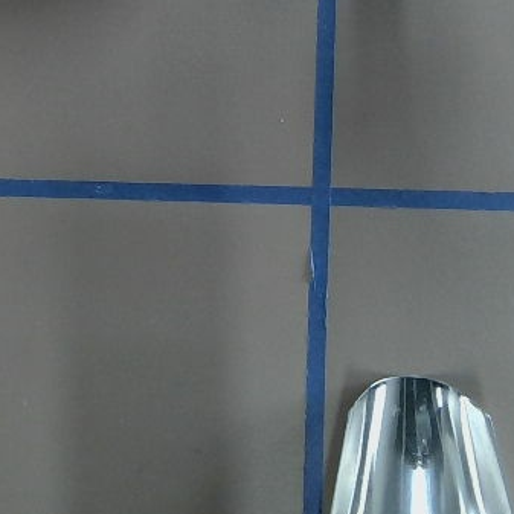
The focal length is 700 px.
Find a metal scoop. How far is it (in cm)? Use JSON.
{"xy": [418, 479], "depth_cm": 34.8}
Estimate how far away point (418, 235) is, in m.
0.377
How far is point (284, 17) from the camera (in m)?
0.391
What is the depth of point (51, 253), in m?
0.389
